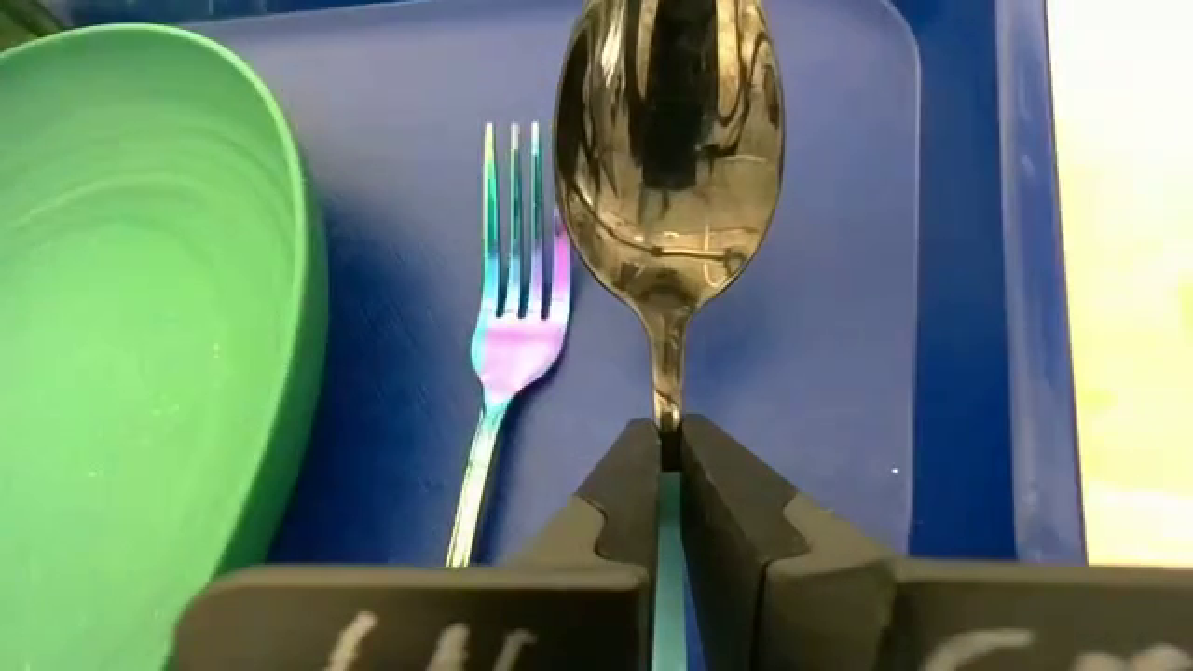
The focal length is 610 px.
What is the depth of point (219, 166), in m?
0.18
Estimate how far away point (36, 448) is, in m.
0.18
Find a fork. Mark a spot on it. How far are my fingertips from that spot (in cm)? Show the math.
Where the fingertips would meet: pixel (657, 441), depth ≈ 10.9 cm
Fork: pixel (519, 332), depth ≈ 15.0 cm
Ahead = object depth - fingertip depth = 15.0 - 10.9 = 4.1 cm
Right of the fingertips ≈ -3.0 cm
Down from the fingertips ≈ -2.0 cm
Straight-line distance = √(ahead² + right² + down²) = √(4.1² + (-3.0)² + (-2.0)²) = 5.5 cm
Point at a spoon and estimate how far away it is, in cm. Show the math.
Position in the image: (668, 105)
Opposite edges: (569, 230), (765, 230)
Size in pixels = 765 - 569 = 196 px
True size ≈ 3.4 cm
Distance = focal length · true size / size in pixels = 610 · 3.4 / 196 = 10.6 cm
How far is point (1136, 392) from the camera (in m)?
0.12
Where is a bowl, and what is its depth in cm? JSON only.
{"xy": [163, 271], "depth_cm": 18.6}
